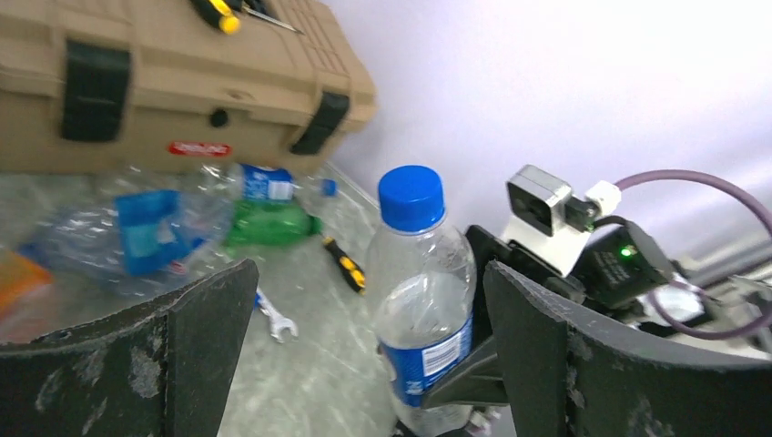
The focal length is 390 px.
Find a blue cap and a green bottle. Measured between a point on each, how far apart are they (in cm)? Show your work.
Blue cap: pixel (411, 199), depth ≈ 17.1 cm
Green bottle: pixel (269, 223), depth ≈ 52.7 cm
Offset across the image ≈ 16.7 cm
Depth offset = 52.7 − 17.1 = 35.6 cm
Straight-line distance = √(offset across the image² + depth offset²) = √(16.7² + 35.6²) = 39.3 cm
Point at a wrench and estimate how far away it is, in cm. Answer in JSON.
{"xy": [279, 322], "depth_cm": 50.5}
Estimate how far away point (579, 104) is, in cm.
60.4
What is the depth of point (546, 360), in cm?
9.1
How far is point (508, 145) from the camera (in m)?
0.67
